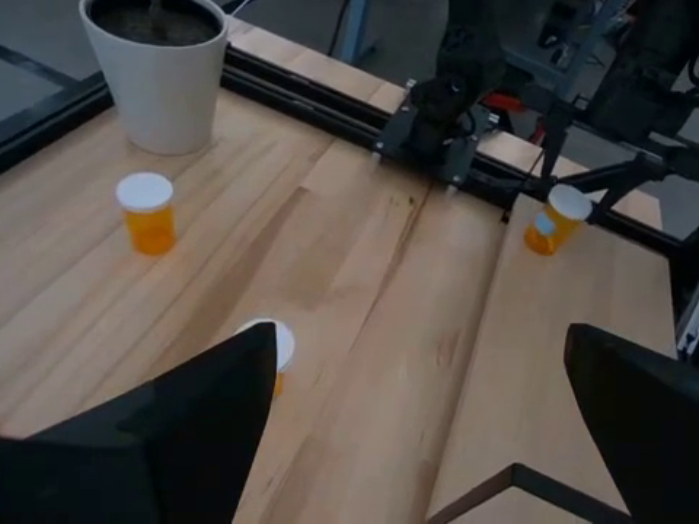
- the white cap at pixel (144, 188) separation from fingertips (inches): 15
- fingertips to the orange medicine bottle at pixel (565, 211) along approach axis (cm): 38
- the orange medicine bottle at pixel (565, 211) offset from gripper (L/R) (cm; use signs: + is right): 17
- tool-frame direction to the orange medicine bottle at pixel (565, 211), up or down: down
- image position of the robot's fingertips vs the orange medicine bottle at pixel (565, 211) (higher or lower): lower
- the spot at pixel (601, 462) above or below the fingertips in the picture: below
